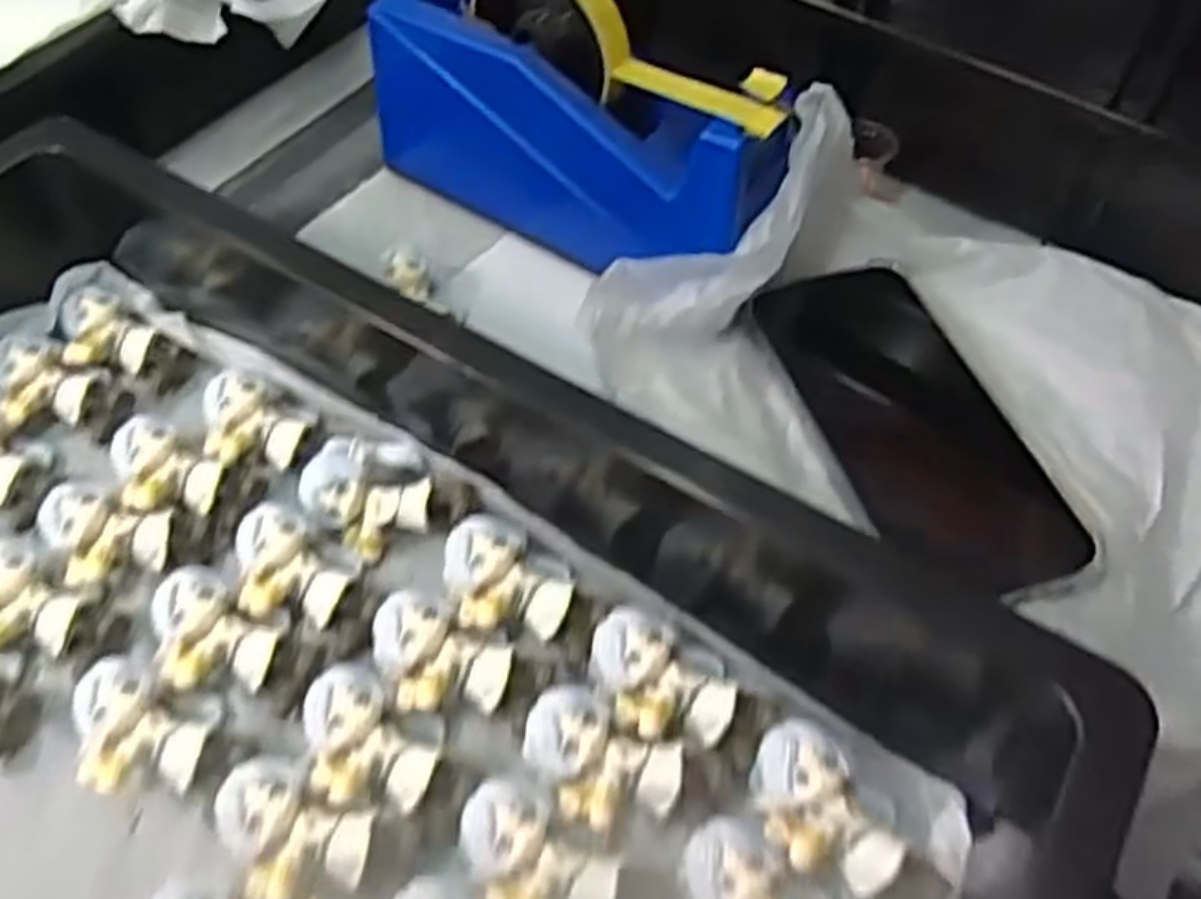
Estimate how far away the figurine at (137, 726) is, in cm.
34.1
